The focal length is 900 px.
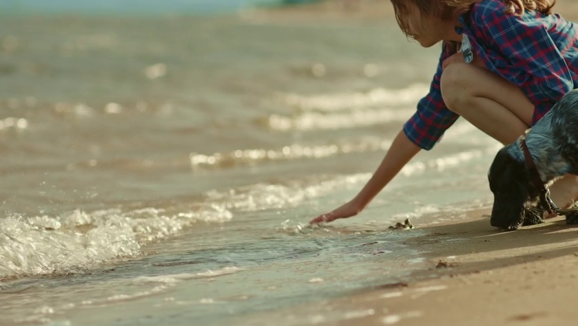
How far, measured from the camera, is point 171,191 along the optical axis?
636 cm

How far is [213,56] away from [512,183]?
15856 mm

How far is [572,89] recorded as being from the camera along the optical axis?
426 cm

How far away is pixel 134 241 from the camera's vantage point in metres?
4.79

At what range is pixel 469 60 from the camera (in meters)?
4.46

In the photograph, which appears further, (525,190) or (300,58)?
(300,58)

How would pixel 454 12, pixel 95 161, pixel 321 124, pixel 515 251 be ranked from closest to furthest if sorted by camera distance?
pixel 515 251, pixel 454 12, pixel 95 161, pixel 321 124

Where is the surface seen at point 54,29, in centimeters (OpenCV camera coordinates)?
(-863, -493, 3402)

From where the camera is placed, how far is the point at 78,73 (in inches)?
586

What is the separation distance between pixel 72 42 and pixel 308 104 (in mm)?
13266

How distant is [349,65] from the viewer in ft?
57.3

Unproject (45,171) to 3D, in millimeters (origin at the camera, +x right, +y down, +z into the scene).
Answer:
(-1852, 67, 7015)

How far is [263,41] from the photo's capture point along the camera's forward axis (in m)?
25.3

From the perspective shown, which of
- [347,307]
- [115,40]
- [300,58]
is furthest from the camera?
[115,40]

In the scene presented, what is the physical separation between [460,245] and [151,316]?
5.04ft

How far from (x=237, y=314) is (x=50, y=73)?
42.5 feet

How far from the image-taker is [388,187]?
6.22 meters

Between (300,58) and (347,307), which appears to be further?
(300,58)

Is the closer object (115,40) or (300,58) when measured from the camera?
(300,58)

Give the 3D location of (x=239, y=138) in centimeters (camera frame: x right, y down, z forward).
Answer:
(-48, -24, 882)

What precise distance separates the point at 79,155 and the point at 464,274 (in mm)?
5183

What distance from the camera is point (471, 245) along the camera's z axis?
3.96 m

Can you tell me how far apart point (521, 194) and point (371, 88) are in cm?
944
